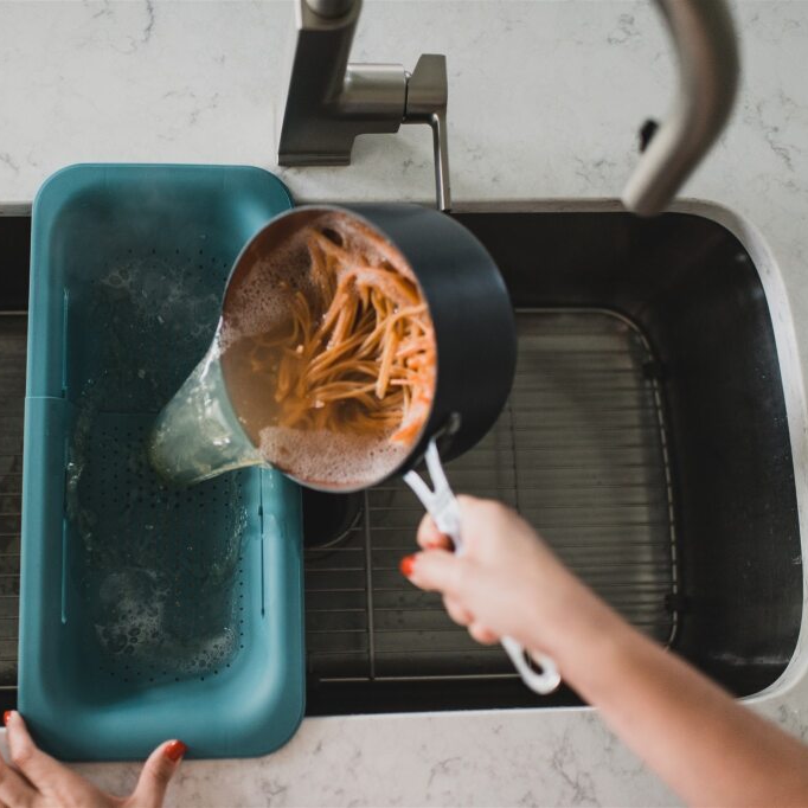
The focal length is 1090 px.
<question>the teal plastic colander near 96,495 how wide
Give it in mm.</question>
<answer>221 mm</answer>
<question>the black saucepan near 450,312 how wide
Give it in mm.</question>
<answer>173 mm</answer>
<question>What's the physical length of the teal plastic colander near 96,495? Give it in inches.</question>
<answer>18.4 in</answer>
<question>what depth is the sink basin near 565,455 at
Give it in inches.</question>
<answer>40.4 in</answer>
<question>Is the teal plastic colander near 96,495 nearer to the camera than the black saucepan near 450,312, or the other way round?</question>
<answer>the black saucepan</answer>
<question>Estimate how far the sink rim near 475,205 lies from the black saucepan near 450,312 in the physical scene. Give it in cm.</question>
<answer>30.5 cm</answer>
